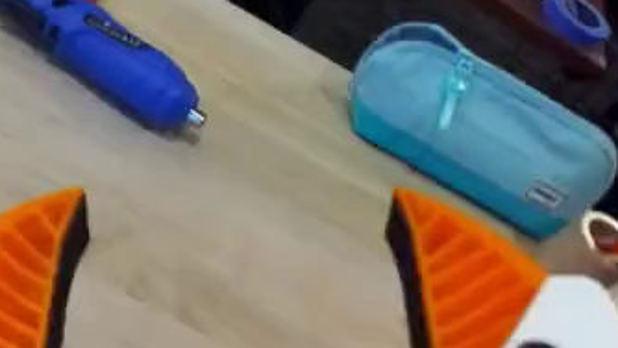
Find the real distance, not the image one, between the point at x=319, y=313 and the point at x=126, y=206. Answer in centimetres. About 12.9 centimetres.
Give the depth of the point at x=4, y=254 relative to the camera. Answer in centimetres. It's roughly 14.8 centimetres from the lens.
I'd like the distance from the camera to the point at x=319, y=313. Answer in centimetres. Maybe 34.3 centimetres.
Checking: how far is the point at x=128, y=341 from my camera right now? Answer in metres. Somewhere near 0.253 metres.
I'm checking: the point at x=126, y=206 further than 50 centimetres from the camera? no
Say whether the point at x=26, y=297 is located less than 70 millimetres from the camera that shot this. no
